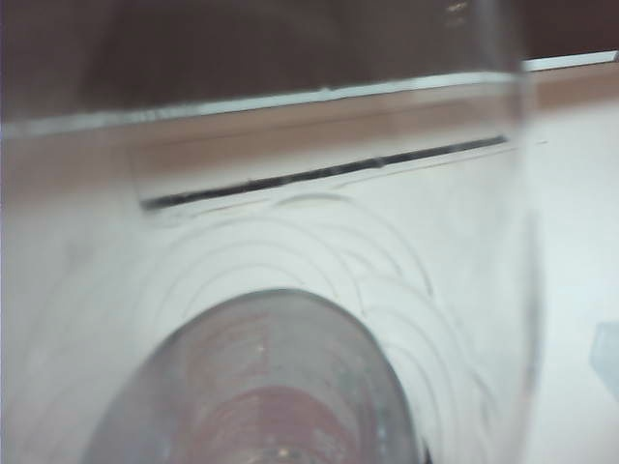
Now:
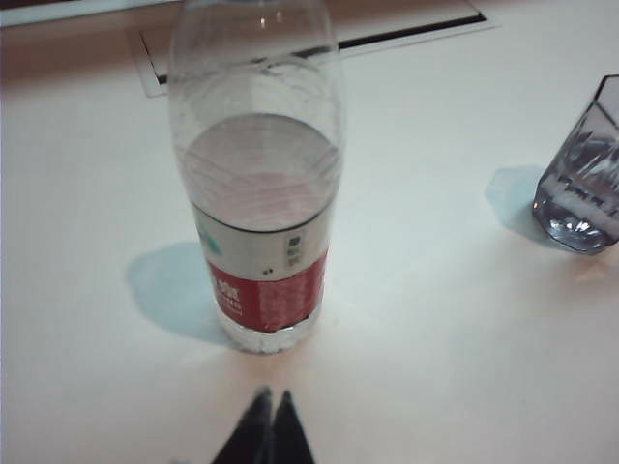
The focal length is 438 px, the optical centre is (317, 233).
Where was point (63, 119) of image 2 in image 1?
[2, 257]
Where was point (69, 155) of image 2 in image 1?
out of view
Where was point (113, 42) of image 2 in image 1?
[90, 161]
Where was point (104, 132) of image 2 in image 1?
[52, 276]
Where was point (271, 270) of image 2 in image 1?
out of view
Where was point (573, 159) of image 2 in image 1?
out of view
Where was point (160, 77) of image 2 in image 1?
[140, 202]
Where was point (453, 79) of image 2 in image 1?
[501, 202]
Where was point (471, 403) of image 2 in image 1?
out of view
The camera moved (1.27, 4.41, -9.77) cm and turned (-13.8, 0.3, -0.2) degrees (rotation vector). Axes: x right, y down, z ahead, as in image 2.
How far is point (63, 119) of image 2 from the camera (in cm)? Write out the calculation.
Match in image 1: (2, 257)
Lens distortion: small
With the camera's turn undone = (2, 257) rotated by (13.8, -0.3, 0.2) degrees = (-7, 149)
Parallax in x = -7 - 63 = -70 px
Pixels from centre = -7 - 317 = -324 px
Depth = (focal length × move right - pixels from centre × move ahead) / parallax = (438 × 1.27 - (-324) × (-9.77)) / (-70) = (556.26 - 3165.48) / (-70) = -2609.22 / (-70) = 37.3 cm
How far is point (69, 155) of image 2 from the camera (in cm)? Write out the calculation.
Match in image 1: out of view, so can't triangulate
Depth ≈ 35.0 cm
